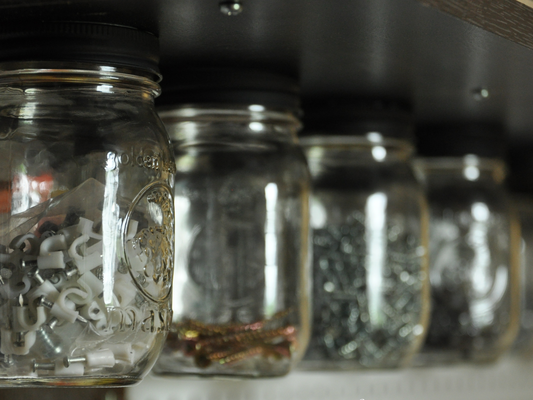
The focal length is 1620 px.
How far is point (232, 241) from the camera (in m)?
0.71
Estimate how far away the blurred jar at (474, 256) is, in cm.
88.1
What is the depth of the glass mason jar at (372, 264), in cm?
79.4
